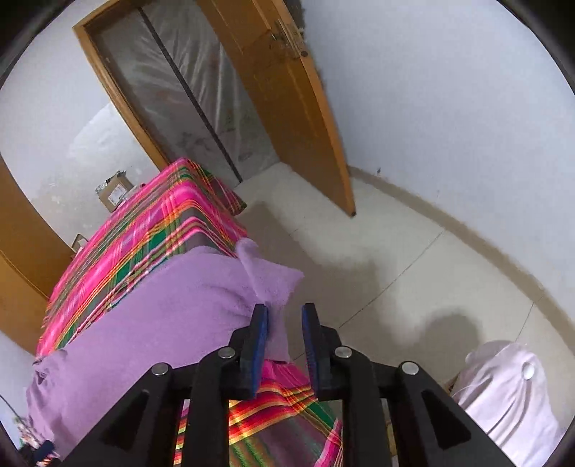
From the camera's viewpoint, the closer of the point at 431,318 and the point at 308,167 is the point at 431,318.
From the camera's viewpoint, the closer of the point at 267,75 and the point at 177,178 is the point at 177,178.
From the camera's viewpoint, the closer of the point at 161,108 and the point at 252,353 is the point at 252,353.
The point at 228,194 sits 76.4 cm from the camera.
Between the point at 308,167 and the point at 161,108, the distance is 113.3 cm.
